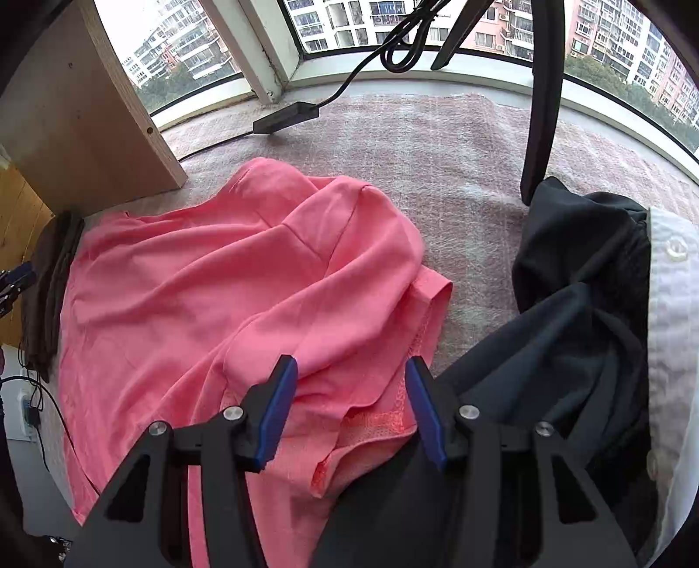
### Compute the depth of the spot at (419,95) in camera coordinates. Answer in a sentence.
The depth of the spot at (419,95) is 19.3 centimetres.

### Please verify whether the lens is less than 41 centimetres from the spot at (142,279).
Yes.

### which one is more distant the spot at (192,258) or the spot at (460,328)
Answer in a sentence.
Between the spot at (192,258) and the spot at (460,328), the object deeper in the scene is the spot at (192,258).

### Tell me if the spot at (241,436) is farther away than the spot at (419,144).
No.

### Depth reading at the spot at (473,174)? Answer in a sentence.
In this image, the depth of the spot at (473,174) is roughly 15.9 centimetres.

### Please give distance of the spot at (419,144) from the spot at (142,279). Answer in a sentence.
A string stretched from the spot at (419,144) to the spot at (142,279) would measure 24.5 centimetres.

